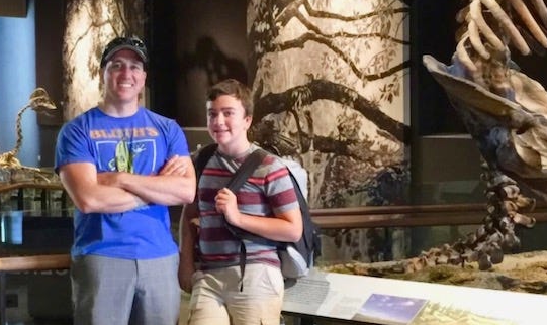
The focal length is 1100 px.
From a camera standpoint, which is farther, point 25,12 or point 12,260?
point 25,12

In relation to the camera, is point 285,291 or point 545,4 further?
point 545,4

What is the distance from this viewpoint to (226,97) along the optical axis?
11.4 ft

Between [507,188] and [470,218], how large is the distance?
0.73 meters

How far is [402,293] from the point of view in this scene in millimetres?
3629

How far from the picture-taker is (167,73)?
1223 cm

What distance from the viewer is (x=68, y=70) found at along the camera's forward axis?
42.4 feet

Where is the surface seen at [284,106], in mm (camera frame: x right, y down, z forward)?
(96, -516, 10288)

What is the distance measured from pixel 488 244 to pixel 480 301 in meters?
1.41

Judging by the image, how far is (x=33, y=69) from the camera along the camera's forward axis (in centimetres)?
1290

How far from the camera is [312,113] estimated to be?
32.6 ft

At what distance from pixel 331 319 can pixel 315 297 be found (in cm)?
9

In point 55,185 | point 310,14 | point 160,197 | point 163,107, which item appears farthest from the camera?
point 163,107

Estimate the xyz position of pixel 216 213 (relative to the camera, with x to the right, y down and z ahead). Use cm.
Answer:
(-18, 16, 351)

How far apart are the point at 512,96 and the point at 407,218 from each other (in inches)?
33.8

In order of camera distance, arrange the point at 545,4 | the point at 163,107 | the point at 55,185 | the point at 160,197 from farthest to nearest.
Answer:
1. the point at 163,107
2. the point at 55,185
3. the point at 545,4
4. the point at 160,197

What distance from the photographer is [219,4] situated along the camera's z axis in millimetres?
11599

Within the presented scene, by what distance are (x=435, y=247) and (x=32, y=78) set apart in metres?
8.69

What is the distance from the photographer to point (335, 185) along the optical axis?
9646 mm

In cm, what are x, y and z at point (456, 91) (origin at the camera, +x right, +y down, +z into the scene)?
(73, -29, 459)

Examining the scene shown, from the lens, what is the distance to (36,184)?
27.8ft

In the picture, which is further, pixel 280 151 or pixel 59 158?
pixel 280 151

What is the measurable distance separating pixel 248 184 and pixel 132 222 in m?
0.38
